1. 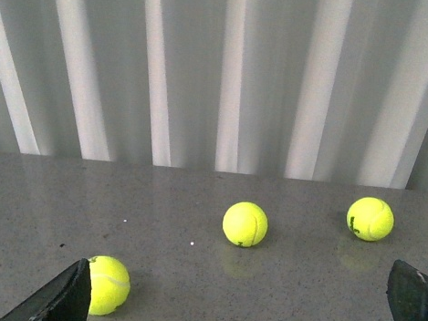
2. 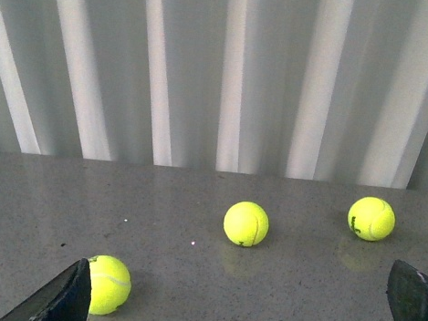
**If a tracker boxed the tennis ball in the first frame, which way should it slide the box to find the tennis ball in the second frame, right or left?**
left

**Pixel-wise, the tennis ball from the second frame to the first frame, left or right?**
right

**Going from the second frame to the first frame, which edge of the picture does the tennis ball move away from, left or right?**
left

